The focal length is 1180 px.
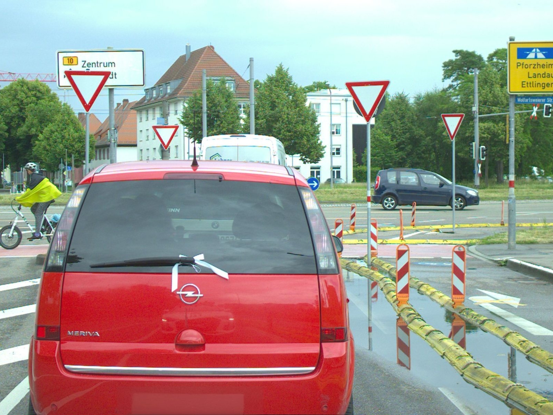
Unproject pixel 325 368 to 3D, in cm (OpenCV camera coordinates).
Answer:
(23, 77, 569)

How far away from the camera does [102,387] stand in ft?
18.2

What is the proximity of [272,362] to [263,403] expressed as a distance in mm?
193

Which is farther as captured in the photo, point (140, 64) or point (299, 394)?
point (140, 64)

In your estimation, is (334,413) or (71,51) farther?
(71,51)

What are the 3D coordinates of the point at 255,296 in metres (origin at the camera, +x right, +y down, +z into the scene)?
(-0.10, 0.42, 5.61)

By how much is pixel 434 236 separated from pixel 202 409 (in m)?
25.1

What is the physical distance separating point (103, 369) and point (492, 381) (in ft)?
13.1

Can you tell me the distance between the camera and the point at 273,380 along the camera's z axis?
18.7ft

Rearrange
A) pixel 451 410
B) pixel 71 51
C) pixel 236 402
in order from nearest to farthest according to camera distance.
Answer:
pixel 236 402, pixel 451 410, pixel 71 51

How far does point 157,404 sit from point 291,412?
2.07ft

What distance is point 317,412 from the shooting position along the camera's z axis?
5640 millimetres

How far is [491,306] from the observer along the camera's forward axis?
574 inches

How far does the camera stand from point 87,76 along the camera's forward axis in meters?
20.7

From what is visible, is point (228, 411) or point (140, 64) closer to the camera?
point (228, 411)

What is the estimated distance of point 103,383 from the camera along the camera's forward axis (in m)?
5.63

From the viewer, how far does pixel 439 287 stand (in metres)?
16.2

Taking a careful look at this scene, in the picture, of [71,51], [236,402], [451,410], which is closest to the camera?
[236,402]

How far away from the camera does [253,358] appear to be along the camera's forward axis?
18.3 feet

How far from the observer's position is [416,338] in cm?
1360

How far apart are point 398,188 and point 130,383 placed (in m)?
40.8

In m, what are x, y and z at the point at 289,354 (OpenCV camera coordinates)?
(0.06, 0.69, 5.63)

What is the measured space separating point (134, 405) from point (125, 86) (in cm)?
1982
